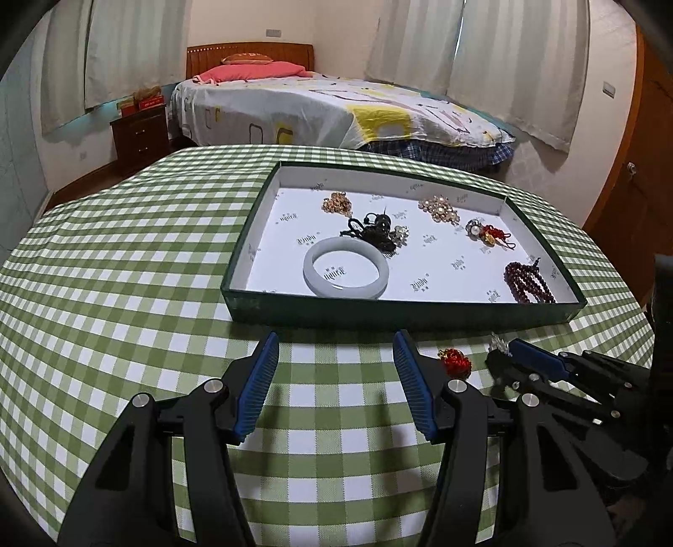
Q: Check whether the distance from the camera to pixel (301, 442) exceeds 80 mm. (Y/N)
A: Y
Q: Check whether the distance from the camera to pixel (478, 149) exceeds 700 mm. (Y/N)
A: Y
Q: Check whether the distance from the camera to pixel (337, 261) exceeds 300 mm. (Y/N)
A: N
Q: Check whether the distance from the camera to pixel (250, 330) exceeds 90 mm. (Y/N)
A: Y
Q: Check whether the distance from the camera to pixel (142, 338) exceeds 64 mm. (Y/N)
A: Y
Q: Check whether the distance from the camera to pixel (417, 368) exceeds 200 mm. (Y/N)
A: N
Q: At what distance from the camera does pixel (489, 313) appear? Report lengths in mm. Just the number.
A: 163
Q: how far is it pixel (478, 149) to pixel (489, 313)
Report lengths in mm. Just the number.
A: 1165
